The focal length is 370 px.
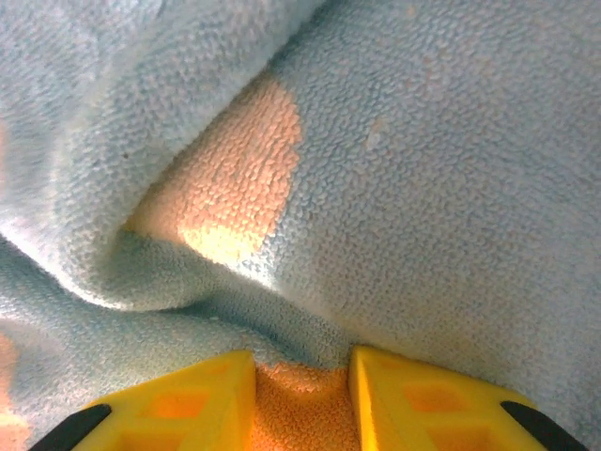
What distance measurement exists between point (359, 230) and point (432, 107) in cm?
2.9

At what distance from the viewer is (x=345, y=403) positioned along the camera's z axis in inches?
3.66

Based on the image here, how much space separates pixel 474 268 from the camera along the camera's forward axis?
7.7 cm

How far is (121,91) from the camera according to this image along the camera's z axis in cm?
7.4

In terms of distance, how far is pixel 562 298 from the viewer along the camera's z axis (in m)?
0.08

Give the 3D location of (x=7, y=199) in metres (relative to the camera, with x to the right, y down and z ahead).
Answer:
(-0.071, -0.006, 0.088)

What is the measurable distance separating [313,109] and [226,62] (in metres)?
0.02

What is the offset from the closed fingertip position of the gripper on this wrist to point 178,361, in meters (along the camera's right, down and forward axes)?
(-0.033, 0.000, 0.002)

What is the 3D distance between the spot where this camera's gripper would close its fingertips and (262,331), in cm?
1.4

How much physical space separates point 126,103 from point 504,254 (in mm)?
84

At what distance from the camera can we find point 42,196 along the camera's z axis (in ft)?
0.28

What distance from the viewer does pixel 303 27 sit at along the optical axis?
3.15 inches

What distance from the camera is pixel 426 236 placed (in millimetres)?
77

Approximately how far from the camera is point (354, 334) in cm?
8.9

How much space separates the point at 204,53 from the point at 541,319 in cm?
9.0

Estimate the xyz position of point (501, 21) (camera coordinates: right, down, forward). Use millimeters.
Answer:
(39, -40, 71)

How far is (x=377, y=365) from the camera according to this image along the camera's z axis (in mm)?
78

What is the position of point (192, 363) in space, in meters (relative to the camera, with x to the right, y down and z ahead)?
(-0.029, 0.036, 0.095)

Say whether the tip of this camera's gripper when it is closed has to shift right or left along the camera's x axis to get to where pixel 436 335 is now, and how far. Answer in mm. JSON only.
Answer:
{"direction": "right", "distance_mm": 30}

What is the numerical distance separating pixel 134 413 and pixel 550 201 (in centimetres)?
8.9

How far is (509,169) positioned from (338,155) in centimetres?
3.5
